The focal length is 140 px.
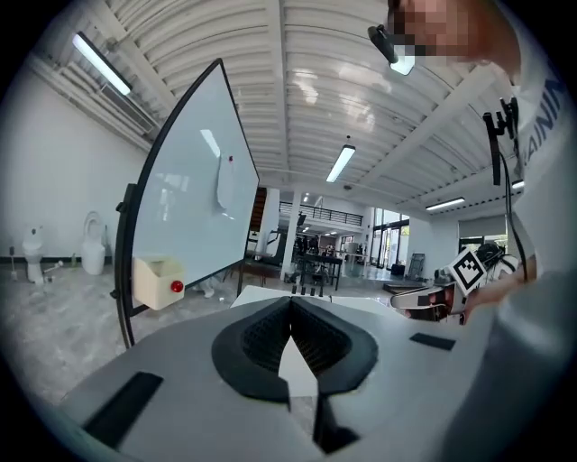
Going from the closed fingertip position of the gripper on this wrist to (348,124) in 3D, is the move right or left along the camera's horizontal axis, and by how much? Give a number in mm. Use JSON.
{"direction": "right", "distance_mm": 884}

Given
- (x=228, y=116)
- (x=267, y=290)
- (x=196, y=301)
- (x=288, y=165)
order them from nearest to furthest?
(x=228, y=116) → (x=267, y=290) → (x=196, y=301) → (x=288, y=165)

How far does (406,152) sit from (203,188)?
264.0 centimetres

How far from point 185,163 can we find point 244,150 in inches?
23.92

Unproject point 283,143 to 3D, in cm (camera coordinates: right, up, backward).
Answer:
(-8.2, 153.1, -211.2)

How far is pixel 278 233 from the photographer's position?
4266 millimetres

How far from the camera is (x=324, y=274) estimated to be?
3541mm

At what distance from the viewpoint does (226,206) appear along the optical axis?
748 millimetres

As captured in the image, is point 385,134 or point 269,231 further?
point 269,231

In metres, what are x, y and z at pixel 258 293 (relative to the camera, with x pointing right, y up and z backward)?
(-0.290, -0.602, -1.234)

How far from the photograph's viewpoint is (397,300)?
21.3 cm

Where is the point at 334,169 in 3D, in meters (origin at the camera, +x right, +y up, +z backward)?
(0.885, 1.186, -2.384)

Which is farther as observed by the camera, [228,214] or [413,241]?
[413,241]

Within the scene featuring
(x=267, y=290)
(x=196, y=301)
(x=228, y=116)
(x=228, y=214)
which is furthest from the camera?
(x=196, y=301)

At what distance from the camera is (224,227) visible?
30.62 inches

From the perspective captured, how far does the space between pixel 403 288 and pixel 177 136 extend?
5.63m

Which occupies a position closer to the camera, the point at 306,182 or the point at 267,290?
the point at 267,290

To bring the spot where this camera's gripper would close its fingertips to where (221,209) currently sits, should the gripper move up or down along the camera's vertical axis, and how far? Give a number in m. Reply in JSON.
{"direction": "up", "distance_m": 0.173}

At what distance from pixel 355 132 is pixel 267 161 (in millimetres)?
2076

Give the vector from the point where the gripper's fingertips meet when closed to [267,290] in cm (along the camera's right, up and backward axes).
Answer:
(-22.8, -56.2, -124.5)

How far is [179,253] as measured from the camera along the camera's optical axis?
0.41 metres

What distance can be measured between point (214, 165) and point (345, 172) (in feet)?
10.33

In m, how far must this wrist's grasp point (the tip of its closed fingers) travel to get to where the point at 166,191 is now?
0.45

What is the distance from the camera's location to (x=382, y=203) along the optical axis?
3.92 metres

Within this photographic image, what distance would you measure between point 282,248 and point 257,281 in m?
1.29

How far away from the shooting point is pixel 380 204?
3.92m

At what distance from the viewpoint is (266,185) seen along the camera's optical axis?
3.95m
